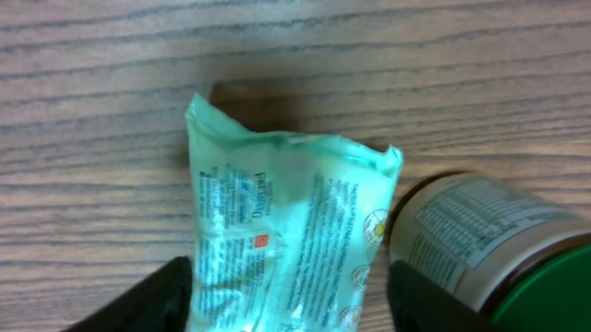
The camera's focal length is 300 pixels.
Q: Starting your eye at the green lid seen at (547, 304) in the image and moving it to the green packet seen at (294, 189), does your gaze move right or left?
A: left
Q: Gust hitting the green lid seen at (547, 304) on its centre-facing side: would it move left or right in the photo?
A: right
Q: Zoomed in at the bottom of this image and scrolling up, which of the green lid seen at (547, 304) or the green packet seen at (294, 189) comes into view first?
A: the green lid
